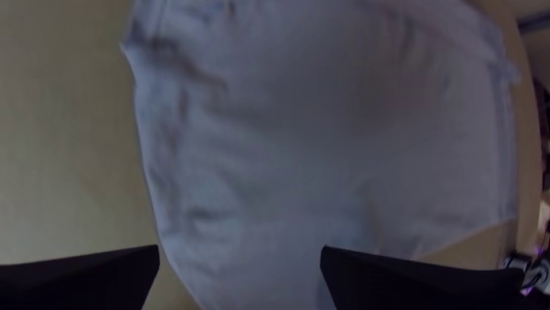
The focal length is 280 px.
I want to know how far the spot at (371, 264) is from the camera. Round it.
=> about 0.07 m
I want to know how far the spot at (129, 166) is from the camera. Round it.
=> about 0.18 m
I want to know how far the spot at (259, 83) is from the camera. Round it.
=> about 0.22 m
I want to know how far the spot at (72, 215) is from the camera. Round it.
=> about 0.16 m
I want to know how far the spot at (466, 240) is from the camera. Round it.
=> about 0.32 m
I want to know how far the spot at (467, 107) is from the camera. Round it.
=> about 0.33 m
